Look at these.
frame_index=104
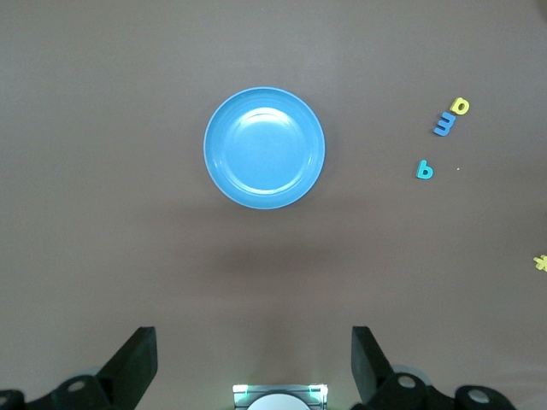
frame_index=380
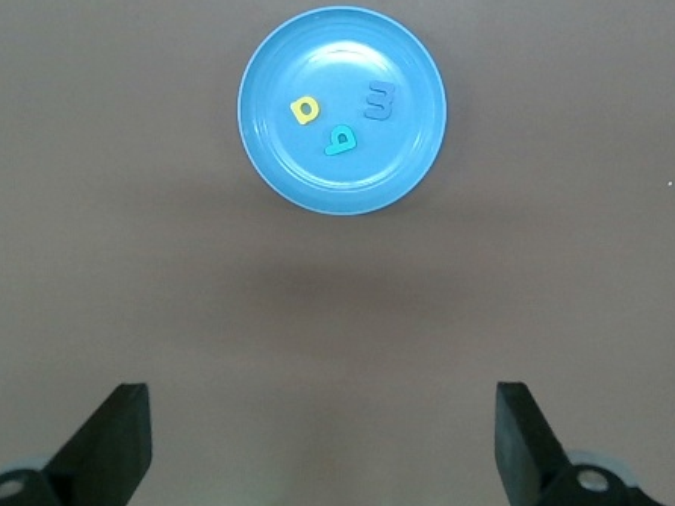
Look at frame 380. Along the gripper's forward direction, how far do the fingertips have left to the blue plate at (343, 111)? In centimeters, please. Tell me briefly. Looks like 41.8 cm.
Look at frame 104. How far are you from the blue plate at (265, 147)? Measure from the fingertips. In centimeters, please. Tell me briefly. About 42.6 cm from the blue plate at (265, 147).
